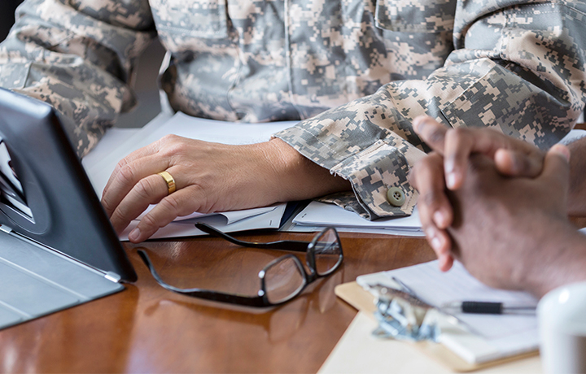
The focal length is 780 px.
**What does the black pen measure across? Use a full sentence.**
The true width of the black pen is 10 millimeters.

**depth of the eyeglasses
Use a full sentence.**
Along the camera's viewing axis, the eyeglasses is 708 millimeters out.

